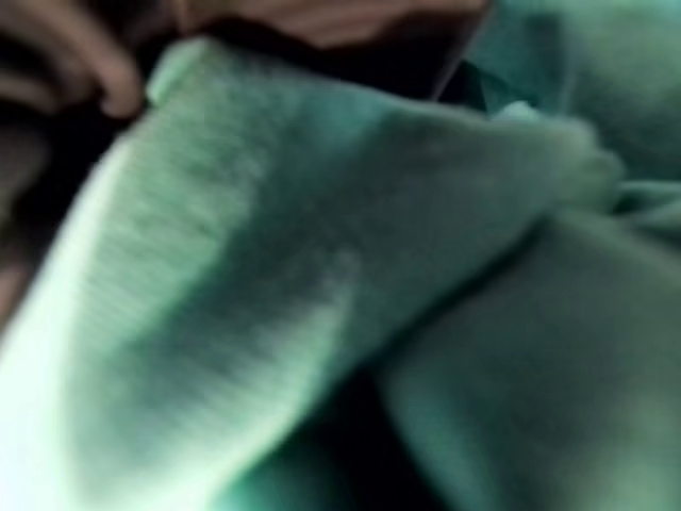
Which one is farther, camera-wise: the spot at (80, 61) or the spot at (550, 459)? The spot at (80, 61) is further away.
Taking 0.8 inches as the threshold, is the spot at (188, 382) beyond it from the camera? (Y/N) Y
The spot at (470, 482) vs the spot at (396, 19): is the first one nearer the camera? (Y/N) Y
